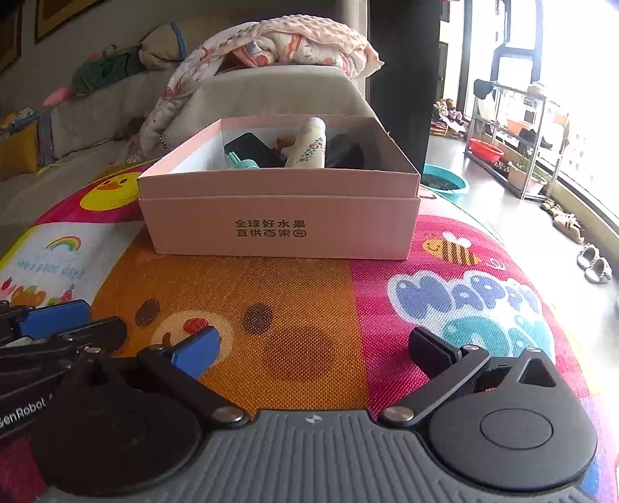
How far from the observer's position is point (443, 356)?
9.5cm

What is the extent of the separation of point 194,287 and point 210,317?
0.104 ft

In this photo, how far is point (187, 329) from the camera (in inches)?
6.22

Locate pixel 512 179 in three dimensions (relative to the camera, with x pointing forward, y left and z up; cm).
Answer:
(169.3, -146.1, 59.9)

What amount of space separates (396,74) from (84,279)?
3.225 ft

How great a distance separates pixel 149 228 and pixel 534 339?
0.29 m

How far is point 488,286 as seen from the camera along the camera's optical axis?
186 mm

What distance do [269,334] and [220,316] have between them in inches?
1.35

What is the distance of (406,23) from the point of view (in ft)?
2.15

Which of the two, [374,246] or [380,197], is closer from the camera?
[380,197]

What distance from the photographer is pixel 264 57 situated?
40.0 centimetres

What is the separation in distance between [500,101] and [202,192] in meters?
2.77

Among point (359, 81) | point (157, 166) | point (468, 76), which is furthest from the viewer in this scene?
point (468, 76)

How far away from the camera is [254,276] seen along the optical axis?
0.20 m

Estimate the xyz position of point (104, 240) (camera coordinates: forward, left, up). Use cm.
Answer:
(23.1, 20.8, 2.0)

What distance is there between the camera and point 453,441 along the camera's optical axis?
4.4 cm

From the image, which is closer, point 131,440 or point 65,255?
point 131,440

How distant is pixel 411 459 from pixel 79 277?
0.27 m

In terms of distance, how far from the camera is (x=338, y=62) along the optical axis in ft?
1.48

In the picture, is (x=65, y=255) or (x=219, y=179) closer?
(x=219, y=179)

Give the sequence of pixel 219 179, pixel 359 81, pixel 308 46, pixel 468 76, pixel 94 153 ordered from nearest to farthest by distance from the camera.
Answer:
pixel 219 179 → pixel 308 46 → pixel 359 81 → pixel 94 153 → pixel 468 76

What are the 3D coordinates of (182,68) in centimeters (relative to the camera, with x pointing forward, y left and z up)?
(43.8, 26.2, 38.6)

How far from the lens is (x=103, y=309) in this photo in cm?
16.5
